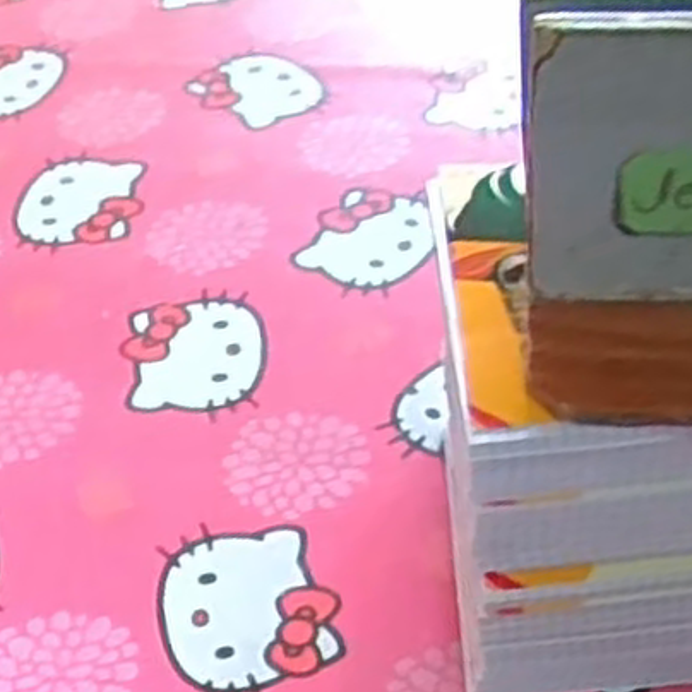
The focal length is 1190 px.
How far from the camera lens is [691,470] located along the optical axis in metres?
0.417

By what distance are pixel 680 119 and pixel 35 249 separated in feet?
1.392

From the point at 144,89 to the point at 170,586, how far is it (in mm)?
389

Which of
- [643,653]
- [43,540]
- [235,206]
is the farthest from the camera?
[235,206]

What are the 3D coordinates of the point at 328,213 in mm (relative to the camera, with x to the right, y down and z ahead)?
(-10, -76, 693)

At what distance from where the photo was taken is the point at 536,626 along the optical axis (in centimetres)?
44.1

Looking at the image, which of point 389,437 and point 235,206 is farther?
point 235,206

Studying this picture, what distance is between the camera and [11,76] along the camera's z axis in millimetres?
826

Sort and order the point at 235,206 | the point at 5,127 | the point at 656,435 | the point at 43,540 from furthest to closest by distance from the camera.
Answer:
the point at 5,127
the point at 235,206
the point at 43,540
the point at 656,435

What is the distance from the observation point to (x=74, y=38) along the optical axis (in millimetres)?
852

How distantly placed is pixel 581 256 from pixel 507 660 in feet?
0.514

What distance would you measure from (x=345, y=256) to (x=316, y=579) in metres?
0.214

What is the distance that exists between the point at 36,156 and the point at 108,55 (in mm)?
112

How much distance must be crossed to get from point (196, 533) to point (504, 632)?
16.3 cm

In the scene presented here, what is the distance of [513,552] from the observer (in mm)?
435

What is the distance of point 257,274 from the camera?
65.9 cm

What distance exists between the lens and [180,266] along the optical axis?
0.669m

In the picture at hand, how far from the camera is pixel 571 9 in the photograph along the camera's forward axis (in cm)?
37.7

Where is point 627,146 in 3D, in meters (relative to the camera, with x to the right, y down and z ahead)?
(0.093, -0.066, 0.389)

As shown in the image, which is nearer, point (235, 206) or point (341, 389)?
point (341, 389)

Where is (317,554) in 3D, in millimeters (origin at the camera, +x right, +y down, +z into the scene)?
(-12, 92, 523)

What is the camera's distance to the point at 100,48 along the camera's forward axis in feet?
2.754

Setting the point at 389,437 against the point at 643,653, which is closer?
the point at 643,653
